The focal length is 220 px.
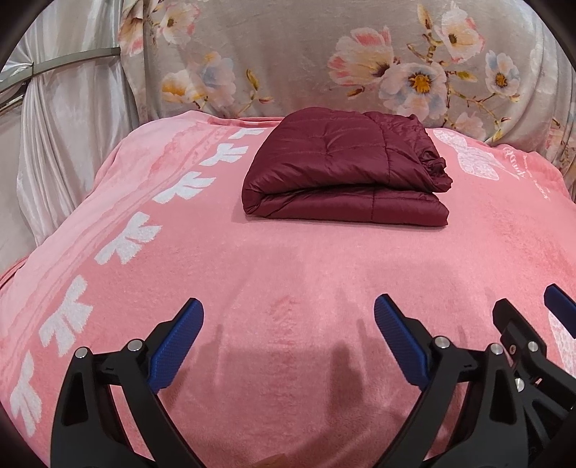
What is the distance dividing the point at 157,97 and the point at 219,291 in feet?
2.46

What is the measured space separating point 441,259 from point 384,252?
0.06 metres

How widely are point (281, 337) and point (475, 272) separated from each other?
19.3 centimetres

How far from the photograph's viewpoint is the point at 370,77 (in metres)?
0.45

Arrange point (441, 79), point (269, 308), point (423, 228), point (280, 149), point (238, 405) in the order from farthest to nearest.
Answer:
point (441, 79) > point (280, 149) > point (423, 228) > point (269, 308) > point (238, 405)

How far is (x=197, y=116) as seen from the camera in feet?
1.98

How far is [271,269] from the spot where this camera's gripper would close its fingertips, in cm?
6.9

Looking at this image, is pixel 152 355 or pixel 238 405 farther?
pixel 238 405

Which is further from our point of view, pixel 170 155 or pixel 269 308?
pixel 170 155

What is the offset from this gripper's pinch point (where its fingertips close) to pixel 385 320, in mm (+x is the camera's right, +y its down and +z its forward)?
(50, 9, -33)

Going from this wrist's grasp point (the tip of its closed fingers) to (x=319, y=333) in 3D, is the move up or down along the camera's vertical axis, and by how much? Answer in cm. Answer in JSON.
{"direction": "down", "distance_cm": 3.5}

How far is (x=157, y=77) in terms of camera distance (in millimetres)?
493

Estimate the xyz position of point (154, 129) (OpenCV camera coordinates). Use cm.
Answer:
(-40.1, -31.8, 52.7)

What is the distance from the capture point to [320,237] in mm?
224

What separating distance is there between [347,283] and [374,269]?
2.9 cm

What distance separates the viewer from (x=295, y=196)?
0.806 feet

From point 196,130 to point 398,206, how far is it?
1.837 feet

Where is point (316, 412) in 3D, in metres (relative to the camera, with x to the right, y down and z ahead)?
(0.017, 0.106, 0.100)

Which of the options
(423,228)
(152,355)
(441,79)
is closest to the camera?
(152,355)

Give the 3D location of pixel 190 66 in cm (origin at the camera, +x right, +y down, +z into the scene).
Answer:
(-29.5, -51.4, 48.4)

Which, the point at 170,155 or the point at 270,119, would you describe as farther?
the point at 270,119

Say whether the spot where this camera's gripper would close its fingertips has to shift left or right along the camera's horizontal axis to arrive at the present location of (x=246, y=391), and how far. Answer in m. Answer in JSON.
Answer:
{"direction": "left", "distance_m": 0.026}

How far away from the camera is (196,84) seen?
1.753 feet

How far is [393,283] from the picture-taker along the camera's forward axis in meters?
0.17

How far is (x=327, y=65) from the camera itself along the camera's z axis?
442mm

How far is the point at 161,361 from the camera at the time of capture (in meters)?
0.06

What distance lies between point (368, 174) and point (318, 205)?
6.3 cm
